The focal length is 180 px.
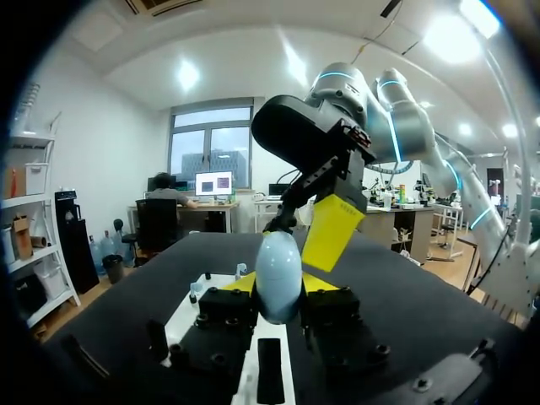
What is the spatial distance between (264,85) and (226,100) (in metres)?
0.79

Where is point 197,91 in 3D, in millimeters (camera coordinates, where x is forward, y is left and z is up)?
(2156, 1277, 1810)

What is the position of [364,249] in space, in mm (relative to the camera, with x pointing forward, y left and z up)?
(459, -248, -124)

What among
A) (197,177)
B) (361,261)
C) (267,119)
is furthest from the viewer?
(197,177)

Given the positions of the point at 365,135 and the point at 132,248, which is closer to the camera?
the point at 365,135

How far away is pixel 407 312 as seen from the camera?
0.565 ft

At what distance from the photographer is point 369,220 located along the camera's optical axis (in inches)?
55.44

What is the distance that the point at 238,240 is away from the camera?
0.59m

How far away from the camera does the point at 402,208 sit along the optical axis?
53.68 inches

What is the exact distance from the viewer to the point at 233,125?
2.81 m

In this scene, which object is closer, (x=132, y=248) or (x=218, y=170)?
(x=132, y=248)

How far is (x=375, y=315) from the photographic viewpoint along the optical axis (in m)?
0.19

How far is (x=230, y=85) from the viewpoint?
217.0 cm

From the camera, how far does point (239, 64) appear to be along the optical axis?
166.1 cm

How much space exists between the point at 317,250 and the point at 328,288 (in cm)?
3.0

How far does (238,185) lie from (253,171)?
0.35m

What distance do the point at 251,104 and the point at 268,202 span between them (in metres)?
1.79

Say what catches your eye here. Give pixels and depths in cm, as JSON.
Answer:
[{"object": "case", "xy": [279, 269], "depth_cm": 9.5}]
